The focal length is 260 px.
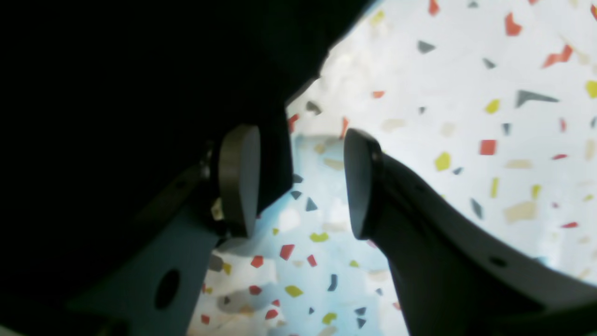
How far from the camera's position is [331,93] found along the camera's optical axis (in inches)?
5.93

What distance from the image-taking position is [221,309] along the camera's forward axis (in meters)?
0.196

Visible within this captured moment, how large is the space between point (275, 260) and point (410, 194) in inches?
5.11

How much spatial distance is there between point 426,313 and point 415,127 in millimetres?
110

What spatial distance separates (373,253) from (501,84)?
125mm

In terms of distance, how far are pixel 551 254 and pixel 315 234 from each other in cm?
14.9

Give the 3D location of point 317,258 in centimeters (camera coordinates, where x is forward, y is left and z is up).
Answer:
(17.8, -1.3, -6.2)

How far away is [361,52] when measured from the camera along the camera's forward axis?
0.472 feet

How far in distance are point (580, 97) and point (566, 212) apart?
6.7 cm

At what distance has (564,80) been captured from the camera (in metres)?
0.136

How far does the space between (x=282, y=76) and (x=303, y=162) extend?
54 millimetres

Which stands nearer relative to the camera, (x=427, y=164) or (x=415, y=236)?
(x=415, y=236)

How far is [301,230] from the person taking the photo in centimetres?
17.4

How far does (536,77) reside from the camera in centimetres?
13.7

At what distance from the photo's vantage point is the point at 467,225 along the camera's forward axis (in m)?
0.063

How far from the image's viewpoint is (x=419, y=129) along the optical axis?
0.150 metres

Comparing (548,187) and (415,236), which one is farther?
(548,187)

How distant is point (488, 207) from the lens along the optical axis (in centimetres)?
15.6

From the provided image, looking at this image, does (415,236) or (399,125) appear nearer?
(415,236)

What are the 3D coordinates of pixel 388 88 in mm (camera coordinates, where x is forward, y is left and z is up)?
(147, -51, 46)

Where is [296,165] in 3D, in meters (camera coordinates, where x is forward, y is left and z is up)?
(0.164, 0.001, 0.002)
